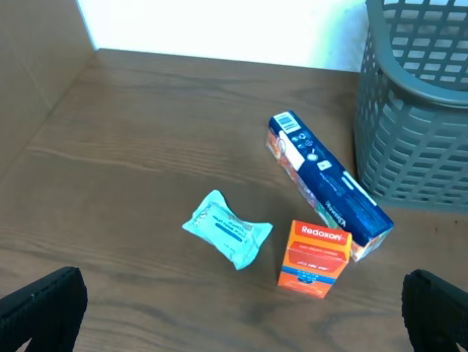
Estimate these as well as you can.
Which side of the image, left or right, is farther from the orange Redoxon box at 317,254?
left
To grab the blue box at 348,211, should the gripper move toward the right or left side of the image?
right
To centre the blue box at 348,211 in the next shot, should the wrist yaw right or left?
right
